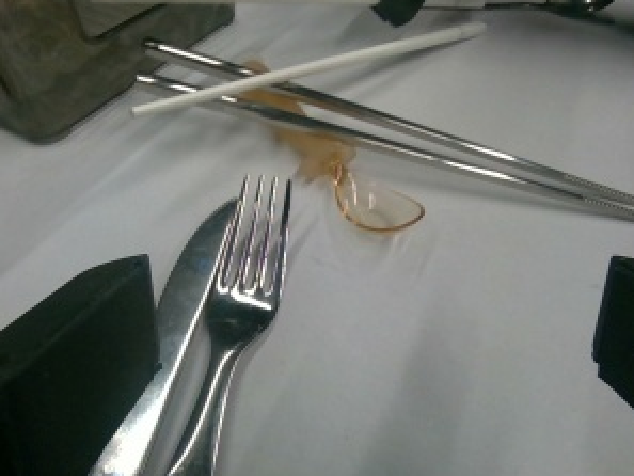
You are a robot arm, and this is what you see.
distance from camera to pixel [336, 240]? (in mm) 180 mm
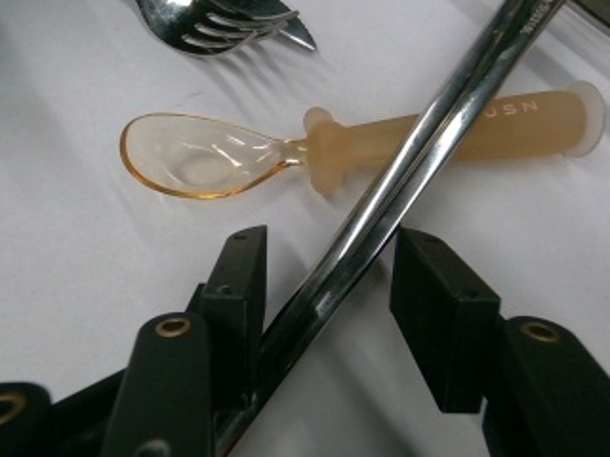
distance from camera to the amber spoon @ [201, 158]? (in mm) 120 mm
